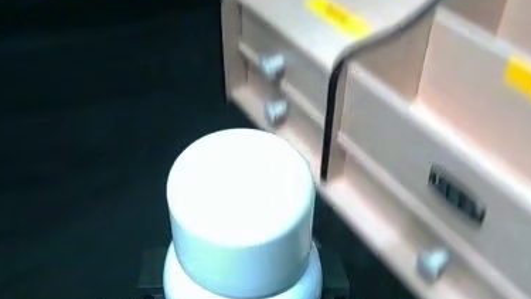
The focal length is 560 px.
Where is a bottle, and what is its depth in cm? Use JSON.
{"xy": [242, 278], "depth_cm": 11.9}
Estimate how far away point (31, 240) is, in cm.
31.5
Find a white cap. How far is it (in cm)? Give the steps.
Position in the image: (221, 238)
Endpoints: (170, 213), (312, 213)
Span in pixels = 312 - 170 = 142 px
True span ≈ 3.0 cm
Depth = focal length * true span / span in pixels = 560 * 3.0 / 142 = 11.8 cm
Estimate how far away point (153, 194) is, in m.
0.34
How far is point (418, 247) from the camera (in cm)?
28.4
